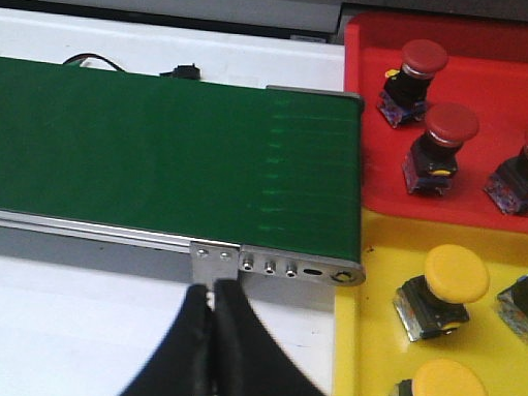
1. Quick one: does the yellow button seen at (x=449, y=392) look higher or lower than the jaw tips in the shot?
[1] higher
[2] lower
[2]
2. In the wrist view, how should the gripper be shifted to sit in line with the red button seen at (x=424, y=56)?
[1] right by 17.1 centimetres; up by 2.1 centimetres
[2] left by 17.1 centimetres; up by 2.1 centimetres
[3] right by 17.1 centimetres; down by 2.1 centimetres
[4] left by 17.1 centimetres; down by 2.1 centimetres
[1]
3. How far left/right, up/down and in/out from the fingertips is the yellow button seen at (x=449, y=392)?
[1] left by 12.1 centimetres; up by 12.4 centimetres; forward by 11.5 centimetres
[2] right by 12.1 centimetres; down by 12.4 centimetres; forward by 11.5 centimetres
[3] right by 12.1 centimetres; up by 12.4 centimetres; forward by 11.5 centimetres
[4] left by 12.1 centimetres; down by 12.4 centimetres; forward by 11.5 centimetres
[2]
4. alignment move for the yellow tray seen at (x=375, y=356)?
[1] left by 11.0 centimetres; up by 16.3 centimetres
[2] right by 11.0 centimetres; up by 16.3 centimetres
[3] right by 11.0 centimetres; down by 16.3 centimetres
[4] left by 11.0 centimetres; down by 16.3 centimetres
[3]
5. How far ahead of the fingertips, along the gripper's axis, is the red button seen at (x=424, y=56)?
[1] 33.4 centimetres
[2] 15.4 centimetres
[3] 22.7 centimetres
[1]
